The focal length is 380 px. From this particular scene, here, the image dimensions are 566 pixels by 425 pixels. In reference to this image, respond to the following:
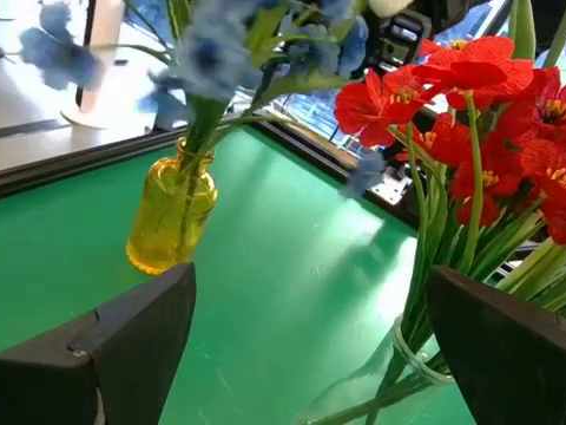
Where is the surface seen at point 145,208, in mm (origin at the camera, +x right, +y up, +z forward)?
(-122, 4, 336)

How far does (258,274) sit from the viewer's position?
44.4cm

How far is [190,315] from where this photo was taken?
0.10m

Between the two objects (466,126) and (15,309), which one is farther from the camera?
(15,309)

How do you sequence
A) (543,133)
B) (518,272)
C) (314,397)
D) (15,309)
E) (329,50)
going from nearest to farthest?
(543,133)
(518,272)
(329,50)
(15,309)
(314,397)

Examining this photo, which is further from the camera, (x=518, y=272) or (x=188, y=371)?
(x=188, y=371)

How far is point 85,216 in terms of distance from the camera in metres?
0.40

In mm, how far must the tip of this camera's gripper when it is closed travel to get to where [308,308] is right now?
336

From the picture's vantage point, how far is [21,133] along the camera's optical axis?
2.23 metres

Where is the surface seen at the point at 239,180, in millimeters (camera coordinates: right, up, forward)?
(-69, 51, 608)

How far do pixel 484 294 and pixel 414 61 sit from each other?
0.27m

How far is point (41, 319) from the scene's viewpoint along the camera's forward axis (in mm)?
294

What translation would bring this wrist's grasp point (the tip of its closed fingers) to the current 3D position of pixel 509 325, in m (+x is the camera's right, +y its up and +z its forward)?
(0.035, -0.001, -0.038)

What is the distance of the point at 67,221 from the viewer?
38.7cm

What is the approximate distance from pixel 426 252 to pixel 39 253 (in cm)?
33.0

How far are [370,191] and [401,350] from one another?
1.838ft

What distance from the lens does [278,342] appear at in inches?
14.78

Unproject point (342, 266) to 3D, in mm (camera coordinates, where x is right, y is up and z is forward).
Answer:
(82, -75, 531)

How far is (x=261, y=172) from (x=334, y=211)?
142mm

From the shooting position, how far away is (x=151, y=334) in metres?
0.08

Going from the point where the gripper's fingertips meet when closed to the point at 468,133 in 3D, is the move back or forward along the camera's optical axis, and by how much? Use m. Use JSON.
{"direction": "forward", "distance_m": 0.047}

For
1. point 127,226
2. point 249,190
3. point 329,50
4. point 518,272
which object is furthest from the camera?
point 249,190

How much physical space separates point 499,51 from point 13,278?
36.6cm

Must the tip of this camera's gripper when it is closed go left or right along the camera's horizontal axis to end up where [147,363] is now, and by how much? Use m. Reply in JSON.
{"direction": "left", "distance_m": 0.035}

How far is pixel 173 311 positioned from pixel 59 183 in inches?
16.22

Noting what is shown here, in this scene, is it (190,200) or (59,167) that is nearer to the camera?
(190,200)

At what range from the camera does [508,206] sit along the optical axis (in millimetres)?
168
